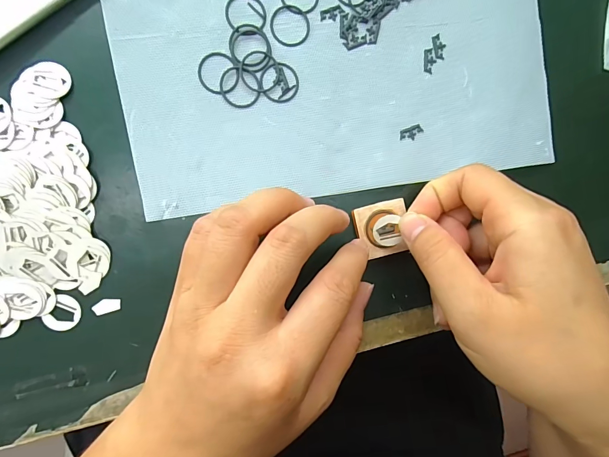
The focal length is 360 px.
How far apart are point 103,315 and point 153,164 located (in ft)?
0.270

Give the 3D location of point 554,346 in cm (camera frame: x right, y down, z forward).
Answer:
(9.4, 4.4, 13.0)

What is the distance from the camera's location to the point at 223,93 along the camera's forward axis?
0.626ft

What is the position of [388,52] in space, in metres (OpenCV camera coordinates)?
(0.047, -0.097, 0.202)

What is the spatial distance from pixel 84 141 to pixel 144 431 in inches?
5.50

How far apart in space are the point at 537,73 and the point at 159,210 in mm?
228

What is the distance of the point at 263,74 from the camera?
0.635 feet

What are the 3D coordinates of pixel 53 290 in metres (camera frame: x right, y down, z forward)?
(-0.125, 0.031, 0.181)

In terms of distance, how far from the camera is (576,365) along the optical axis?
0.424 feet

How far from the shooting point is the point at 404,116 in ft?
0.667

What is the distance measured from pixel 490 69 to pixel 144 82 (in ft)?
0.616

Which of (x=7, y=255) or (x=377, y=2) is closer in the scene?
(x=7, y=255)

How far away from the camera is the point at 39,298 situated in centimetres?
17.9

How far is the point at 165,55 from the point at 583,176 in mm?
282

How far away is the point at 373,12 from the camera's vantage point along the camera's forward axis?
19.9cm

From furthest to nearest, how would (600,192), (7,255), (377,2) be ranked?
(600,192) > (377,2) > (7,255)

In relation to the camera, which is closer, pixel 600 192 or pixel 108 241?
pixel 108 241

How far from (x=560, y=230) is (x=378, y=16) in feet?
0.474

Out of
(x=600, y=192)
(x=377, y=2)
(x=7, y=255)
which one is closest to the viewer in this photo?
(x=7, y=255)

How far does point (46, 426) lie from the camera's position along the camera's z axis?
7.26 inches

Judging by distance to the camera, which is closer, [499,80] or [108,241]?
[108,241]

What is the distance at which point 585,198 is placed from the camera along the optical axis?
0.253 m

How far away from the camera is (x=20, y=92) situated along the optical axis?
0.176 metres
